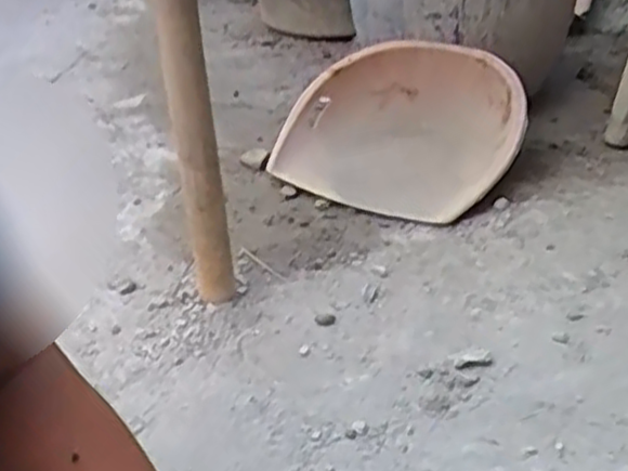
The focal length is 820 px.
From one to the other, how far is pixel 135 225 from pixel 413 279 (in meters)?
0.49

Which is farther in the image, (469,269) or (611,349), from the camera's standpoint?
(469,269)

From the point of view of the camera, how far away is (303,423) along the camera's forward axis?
3.103 feet

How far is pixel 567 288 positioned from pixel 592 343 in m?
0.13

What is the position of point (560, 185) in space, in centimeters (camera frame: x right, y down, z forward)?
(44.9, -9.1, 147.4)

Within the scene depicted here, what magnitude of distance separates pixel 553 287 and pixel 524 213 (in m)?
0.23

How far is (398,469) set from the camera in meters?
0.86

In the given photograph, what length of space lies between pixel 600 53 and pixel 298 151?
1535mm

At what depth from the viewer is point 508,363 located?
1035 mm

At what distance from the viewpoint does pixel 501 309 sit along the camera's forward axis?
1.15m

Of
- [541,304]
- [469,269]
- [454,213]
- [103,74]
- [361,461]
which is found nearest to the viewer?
[361,461]

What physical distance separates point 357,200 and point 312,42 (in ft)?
3.57

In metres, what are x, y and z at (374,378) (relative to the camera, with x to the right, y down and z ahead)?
(0.075, 0.179, 1.026)

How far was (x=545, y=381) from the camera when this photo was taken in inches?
38.63

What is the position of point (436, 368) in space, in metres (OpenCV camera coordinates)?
(0.154, 0.167, 1.023)

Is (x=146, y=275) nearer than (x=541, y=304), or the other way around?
(x=541, y=304)

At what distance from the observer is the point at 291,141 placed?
1670mm

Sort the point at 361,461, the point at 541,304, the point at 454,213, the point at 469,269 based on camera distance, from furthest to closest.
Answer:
the point at 454,213 > the point at 469,269 > the point at 541,304 > the point at 361,461

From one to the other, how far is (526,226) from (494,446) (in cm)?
53.7

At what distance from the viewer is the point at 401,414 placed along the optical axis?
37.44 inches

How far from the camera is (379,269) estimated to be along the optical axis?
4.167ft

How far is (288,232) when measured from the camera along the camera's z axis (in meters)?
1.41

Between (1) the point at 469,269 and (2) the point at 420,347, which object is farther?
(1) the point at 469,269
